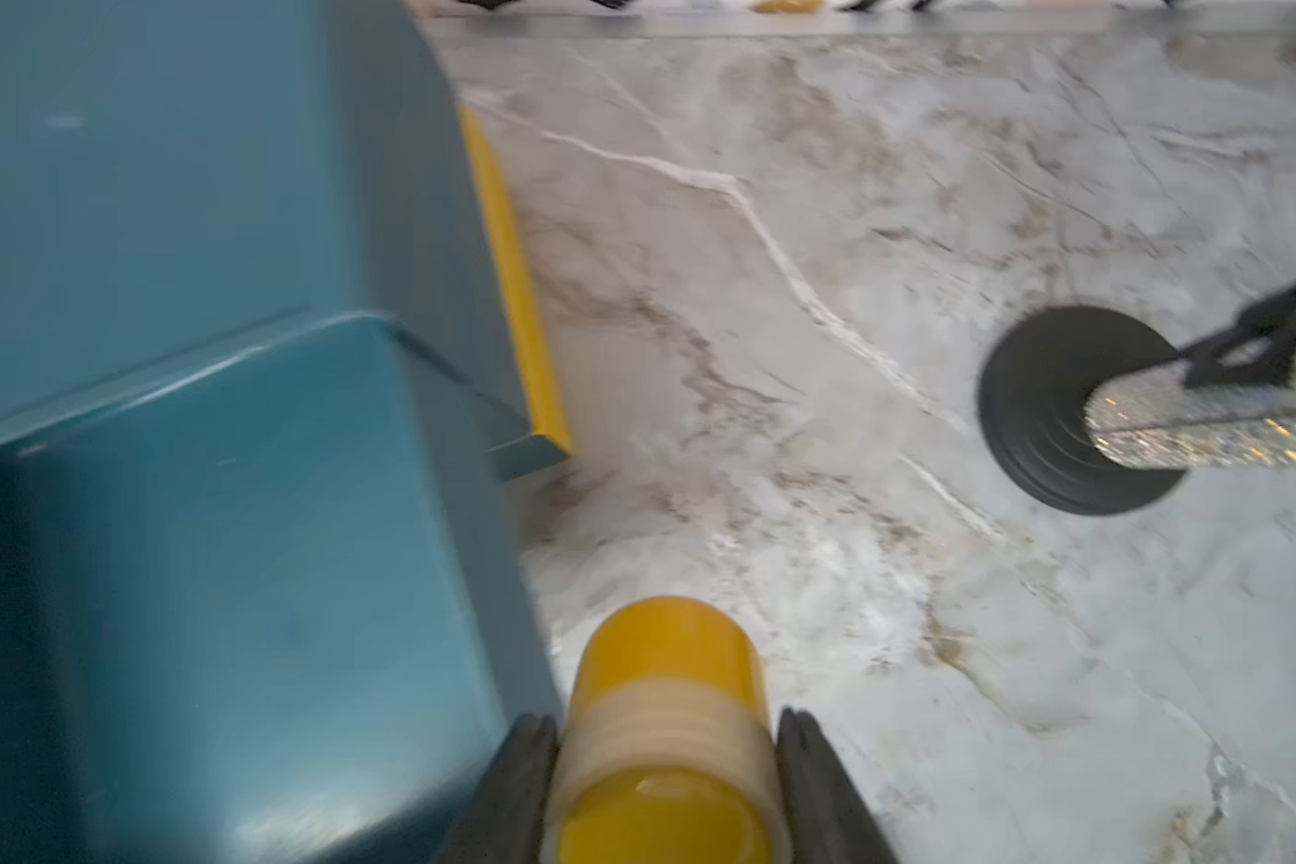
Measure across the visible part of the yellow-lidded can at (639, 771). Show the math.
True size ≈ 2.8 cm
Edges: (555, 770), (777, 774)
Size in the image = √((777 - 555)² + (774 - 770)²) = 222 px
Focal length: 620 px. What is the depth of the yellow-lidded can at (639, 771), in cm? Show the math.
Depth = focal length × true size / size in the image = 620 × 2.8 / 222 = 7.8 cm
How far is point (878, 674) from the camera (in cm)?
33.6
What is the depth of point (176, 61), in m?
0.197
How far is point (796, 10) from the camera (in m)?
0.474
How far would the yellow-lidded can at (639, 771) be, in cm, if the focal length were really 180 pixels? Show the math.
Depth = focal length × true size / size in the image = 180 × 2.8 / 222 = 2.3 cm
